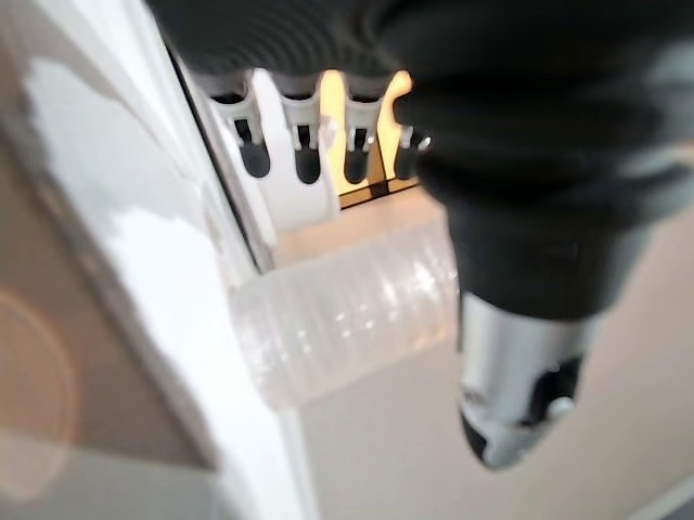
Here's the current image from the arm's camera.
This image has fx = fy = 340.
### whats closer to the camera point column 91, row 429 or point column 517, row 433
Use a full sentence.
Of point column 91, row 429 and point column 517, row 433, the camera is closer to point column 91, row 429.

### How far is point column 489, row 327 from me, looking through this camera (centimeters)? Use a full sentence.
The photo places point column 489, row 327 at a depth of 7.2 cm.

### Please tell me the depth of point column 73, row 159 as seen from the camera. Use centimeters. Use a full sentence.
The estimated depth of point column 73, row 159 from the camera is 8.3 cm.

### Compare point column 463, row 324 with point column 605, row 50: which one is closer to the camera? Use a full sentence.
Looking at point column 463, row 324 and point column 605, row 50, what sits nearer the lens is point column 605, row 50.

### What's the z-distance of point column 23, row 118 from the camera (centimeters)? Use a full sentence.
The camera is separated from point column 23, row 118 by 6.8 cm.

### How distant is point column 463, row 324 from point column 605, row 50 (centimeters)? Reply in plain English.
Straight-line distance, point column 605, row 50 to point column 463, row 324: 5.4 cm.

